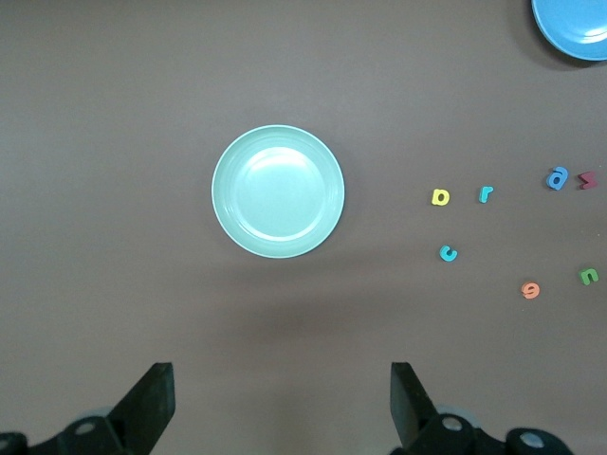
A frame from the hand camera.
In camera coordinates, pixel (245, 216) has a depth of 57.2 cm.
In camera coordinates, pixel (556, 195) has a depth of 57.3 cm.
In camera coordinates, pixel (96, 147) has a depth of 56.4 cm.
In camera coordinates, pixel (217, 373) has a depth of 61.8 cm.
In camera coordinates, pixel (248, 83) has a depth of 55.0 cm.
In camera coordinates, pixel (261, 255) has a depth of 56.9 cm.
